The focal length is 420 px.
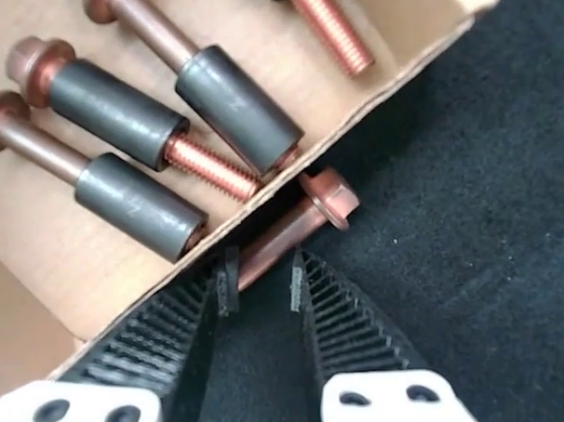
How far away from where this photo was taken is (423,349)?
108mm

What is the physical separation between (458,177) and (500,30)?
3.2 centimetres

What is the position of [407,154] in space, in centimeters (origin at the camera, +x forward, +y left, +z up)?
(9.9, -2.9, 1.3)

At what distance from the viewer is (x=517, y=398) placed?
0.109 meters

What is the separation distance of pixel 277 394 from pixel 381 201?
0.059m

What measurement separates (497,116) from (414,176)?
0.022 m

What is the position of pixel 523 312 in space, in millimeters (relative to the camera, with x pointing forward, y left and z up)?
(104, -58, -24)

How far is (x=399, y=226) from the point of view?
10.2cm

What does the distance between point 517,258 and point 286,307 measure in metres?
0.057

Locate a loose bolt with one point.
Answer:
(293, 223)

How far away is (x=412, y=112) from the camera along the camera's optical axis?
0.318 feet

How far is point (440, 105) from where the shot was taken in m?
0.096

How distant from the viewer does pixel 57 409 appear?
7.7 centimetres

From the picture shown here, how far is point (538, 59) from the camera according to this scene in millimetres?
92

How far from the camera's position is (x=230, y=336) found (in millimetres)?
114
